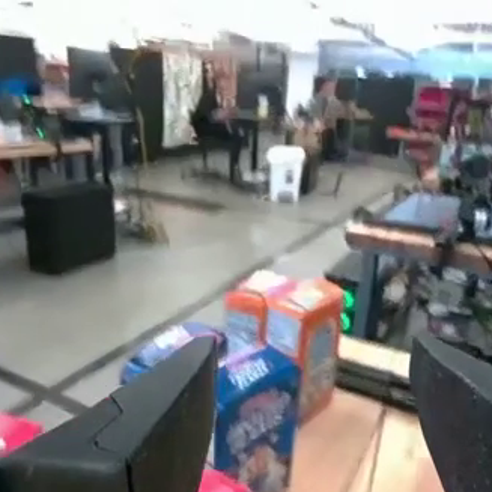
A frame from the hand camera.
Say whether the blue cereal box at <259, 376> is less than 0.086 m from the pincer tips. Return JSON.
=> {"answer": false}
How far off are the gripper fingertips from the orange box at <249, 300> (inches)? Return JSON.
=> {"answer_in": 13.1}
